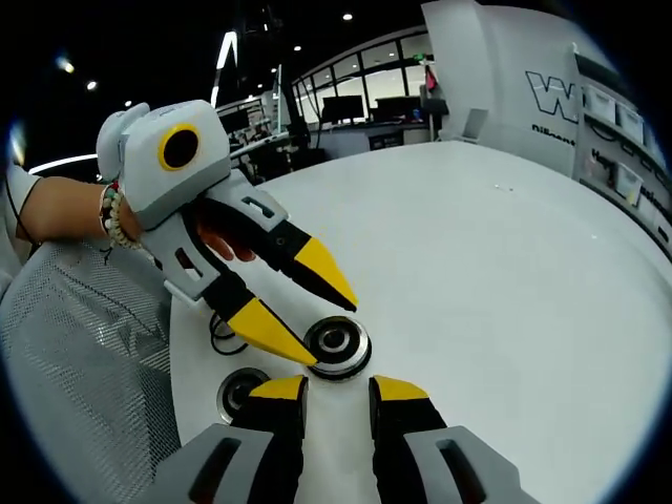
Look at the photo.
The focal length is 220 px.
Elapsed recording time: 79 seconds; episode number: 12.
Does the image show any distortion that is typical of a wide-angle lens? Yes, the image has a pronounced fisheye curvature with darkened corners.
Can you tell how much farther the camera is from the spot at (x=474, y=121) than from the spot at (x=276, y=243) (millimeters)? 1199 millimeters, approximately.
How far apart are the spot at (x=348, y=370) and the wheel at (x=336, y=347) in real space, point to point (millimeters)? Roughly 16 millimeters in a straight line.
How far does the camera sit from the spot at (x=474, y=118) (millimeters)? It's about 1307 millimeters away.
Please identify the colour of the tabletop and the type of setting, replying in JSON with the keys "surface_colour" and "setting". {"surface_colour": "white", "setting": "indoor office or workshop"}
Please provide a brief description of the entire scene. A person wearing a beaded bracelet has a hand at a grey gripper with yellow-tipped black jaws, which is positioned over round metal and black objects near the edge of a table. A second pair of yellow-tipped jaws is visible at the bottom of the view. Monitors, windows and wall shelves can be seen in the background.
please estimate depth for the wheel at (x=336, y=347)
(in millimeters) I'd estimate 129 millimeters.
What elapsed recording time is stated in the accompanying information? The stated elapsed recording time is 79 seconds.
